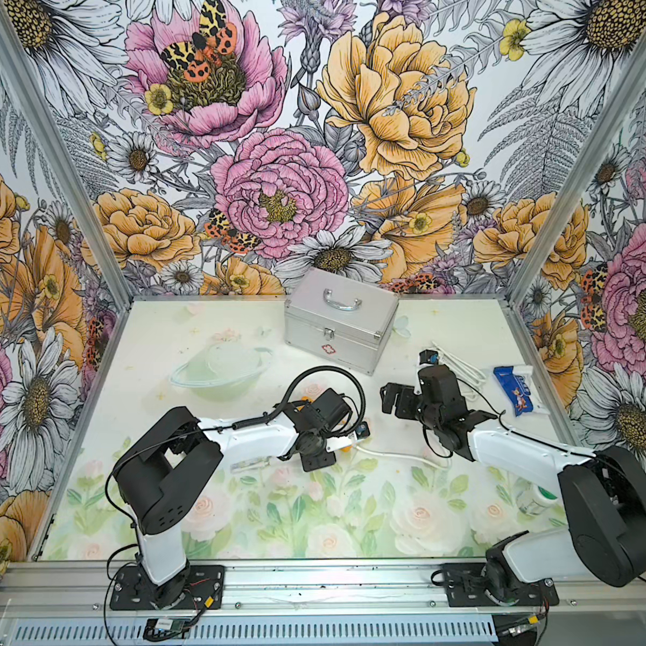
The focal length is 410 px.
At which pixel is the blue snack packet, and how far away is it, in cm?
(517, 388), 100.0 cm
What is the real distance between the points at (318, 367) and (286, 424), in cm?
17.7
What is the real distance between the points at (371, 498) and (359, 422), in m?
0.185
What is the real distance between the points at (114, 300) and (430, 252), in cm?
93.7
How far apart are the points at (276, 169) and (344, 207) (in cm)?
19.7
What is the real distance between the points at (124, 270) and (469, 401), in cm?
101.8
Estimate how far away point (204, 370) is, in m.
1.082
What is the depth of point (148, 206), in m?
1.039
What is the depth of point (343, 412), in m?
0.748
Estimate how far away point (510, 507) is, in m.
0.848
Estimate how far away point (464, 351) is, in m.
1.113
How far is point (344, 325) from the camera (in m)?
0.965
